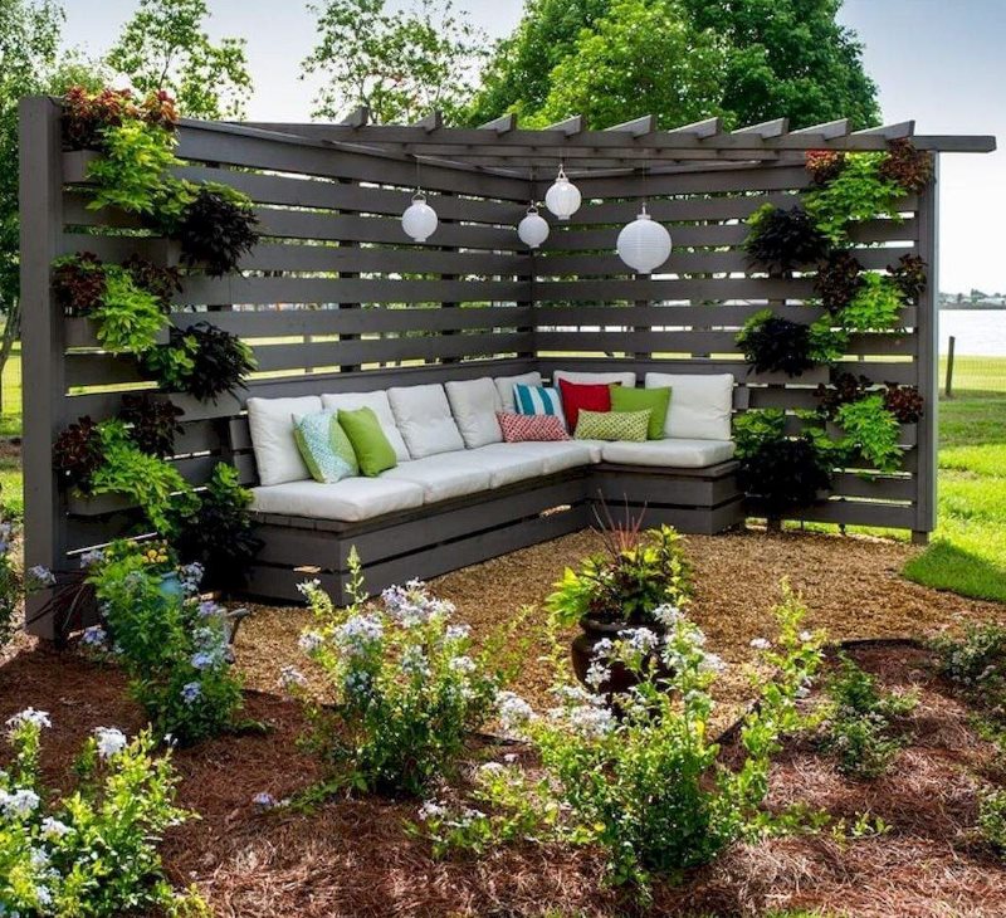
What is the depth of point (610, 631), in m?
4.441
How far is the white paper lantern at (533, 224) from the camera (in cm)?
889.8
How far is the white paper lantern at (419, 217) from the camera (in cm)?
770.7
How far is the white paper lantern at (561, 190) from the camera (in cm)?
775.8
